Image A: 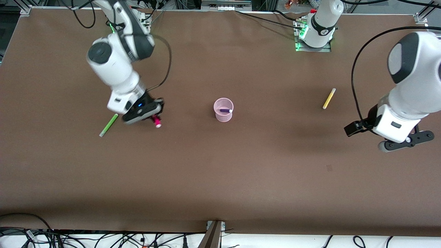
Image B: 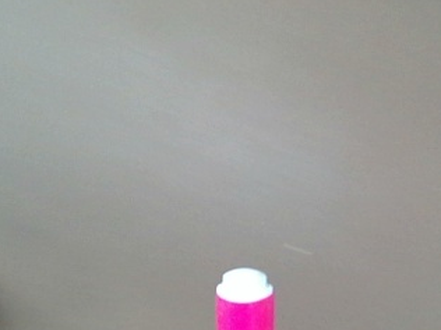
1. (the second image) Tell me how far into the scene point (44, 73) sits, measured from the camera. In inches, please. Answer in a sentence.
It's roughly 17.0 inches from the lens.
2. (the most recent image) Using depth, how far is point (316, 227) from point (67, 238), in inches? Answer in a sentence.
I get 7.0 inches.
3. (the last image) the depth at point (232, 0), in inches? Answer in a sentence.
It's roughly 16.2 inches from the lens.
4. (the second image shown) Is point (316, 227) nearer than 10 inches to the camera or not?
No
